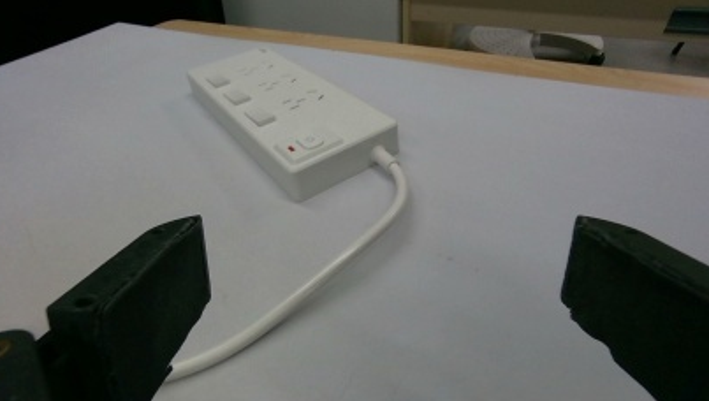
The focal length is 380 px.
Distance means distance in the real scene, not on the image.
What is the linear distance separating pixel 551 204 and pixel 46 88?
52.0cm

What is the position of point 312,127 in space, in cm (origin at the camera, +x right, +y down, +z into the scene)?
(-2.9, -5.0, 26.4)

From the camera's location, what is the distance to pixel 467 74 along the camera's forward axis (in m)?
0.365

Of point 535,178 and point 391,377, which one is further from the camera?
point 535,178

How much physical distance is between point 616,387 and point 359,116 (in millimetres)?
205

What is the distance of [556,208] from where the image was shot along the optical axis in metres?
0.223

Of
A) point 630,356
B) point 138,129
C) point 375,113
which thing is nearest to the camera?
point 630,356

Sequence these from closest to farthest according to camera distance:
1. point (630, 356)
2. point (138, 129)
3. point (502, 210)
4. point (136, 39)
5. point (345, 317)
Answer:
point (630, 356) < point (345, 317) < point (502, 210) < point (138, 129) < point (136, 39)

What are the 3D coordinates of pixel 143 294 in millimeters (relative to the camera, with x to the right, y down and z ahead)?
(-38, 17, 67)

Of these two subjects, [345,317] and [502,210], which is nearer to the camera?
[345,317]

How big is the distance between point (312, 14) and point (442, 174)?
1562mm

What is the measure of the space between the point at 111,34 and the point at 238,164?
1.477ft

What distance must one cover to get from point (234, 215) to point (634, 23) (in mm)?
1416

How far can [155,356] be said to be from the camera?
70mm

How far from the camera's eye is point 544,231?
0.210m

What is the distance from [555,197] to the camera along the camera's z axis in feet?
0.753

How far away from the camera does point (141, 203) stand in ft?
0.838

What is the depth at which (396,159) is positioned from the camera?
27.2 cm

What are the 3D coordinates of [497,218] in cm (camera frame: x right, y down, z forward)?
(8.2, 1.1, 22.0)

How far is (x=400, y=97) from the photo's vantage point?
1.121ft

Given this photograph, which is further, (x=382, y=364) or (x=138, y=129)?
(x=138, y=129)

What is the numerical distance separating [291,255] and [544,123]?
0.706 ft

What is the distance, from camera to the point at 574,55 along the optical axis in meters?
1.796
